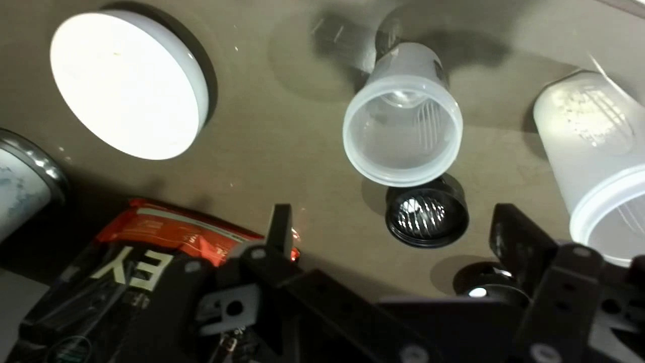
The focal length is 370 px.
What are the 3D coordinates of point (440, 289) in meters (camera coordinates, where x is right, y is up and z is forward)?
(0.181, -0.167, 0.578)

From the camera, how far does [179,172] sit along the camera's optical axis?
54.7cm

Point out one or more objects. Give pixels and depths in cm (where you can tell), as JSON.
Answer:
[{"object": "black lid", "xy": [455, 195], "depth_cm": 40.8}, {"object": "silver wire ball", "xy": [420, 217]}, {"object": "clear cup", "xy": [403, 131]}]

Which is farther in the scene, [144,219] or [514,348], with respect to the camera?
[144,219]

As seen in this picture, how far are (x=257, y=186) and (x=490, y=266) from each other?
0.347 metres

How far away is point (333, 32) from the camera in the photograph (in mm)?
376

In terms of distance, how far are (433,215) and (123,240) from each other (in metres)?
0.420

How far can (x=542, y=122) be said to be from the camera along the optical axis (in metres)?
0.347

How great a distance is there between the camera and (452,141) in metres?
0.277

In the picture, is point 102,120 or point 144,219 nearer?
point 102,120

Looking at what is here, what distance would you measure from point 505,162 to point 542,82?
9.7cm

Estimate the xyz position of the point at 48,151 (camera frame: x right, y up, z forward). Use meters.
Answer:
(-0.436, 0.049, 0.584)

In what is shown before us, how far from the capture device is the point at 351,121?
0.918ft

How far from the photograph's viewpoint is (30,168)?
1.893ft

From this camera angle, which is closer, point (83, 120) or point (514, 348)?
point (514, 348)

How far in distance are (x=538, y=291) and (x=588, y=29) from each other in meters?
0.337

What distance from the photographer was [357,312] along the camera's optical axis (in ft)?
0.272

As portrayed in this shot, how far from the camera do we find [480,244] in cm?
50.5
